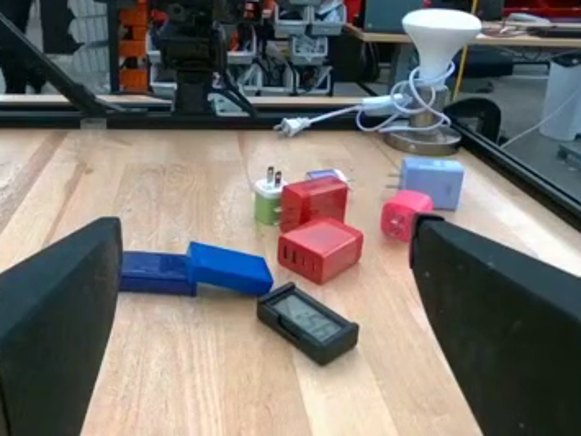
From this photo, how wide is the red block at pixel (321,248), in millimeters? About 57 millimeters.
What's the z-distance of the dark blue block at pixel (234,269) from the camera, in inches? About 15.1 inches.
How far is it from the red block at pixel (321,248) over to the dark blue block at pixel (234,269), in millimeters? About 74 millimeters.
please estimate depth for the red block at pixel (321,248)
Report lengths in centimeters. About 40.9 centimeters.
